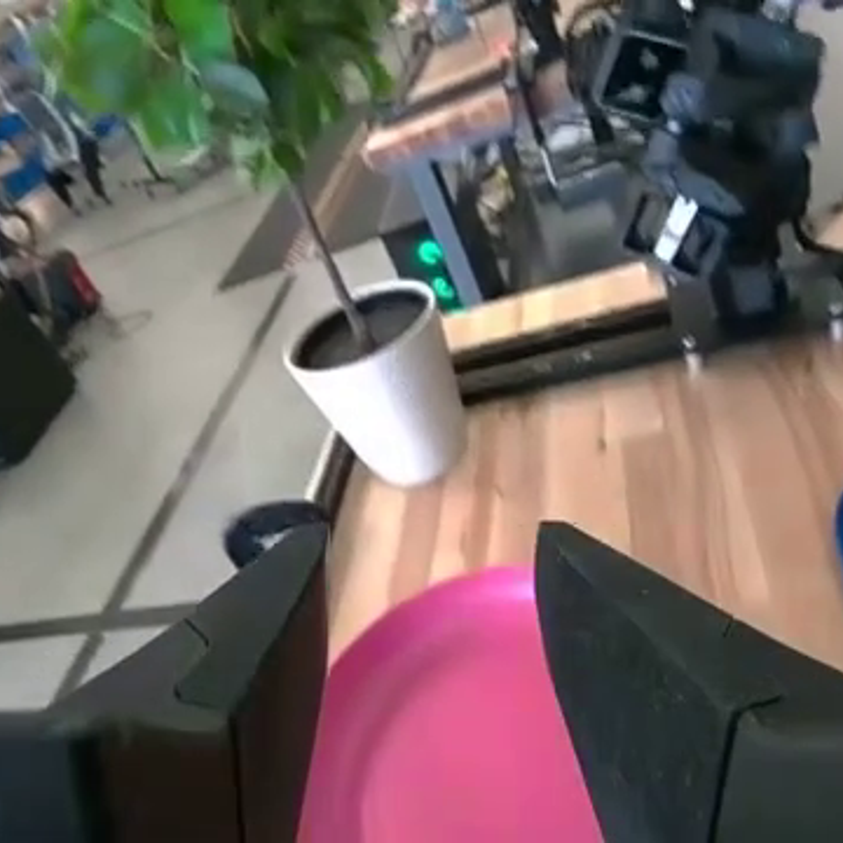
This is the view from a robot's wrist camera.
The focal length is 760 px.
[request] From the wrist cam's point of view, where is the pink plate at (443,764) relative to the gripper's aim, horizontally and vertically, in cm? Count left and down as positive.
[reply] -3.1, 28.9
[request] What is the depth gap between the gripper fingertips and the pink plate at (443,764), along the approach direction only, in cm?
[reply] 26.2
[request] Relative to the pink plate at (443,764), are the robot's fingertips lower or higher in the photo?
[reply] higher
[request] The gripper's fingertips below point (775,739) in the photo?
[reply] no
